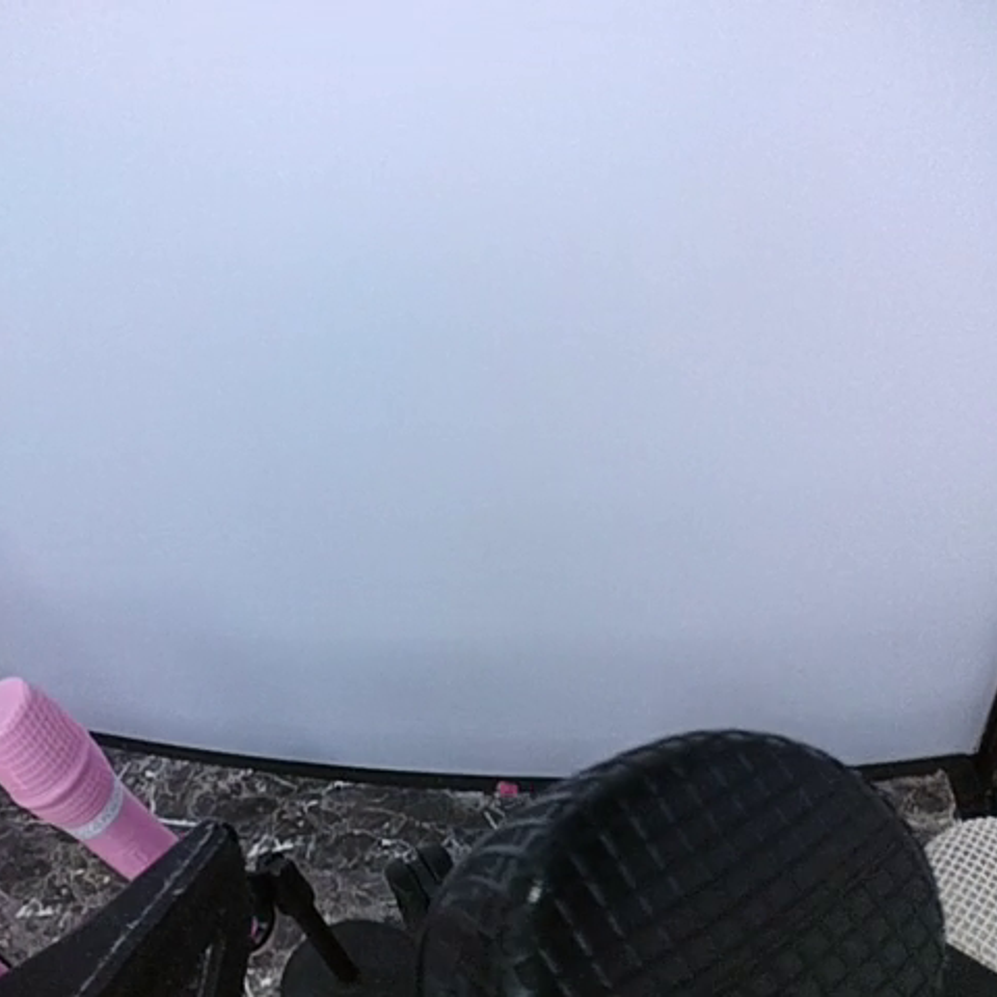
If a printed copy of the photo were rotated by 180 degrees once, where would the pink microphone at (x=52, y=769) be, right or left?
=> right
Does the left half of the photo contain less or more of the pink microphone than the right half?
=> more
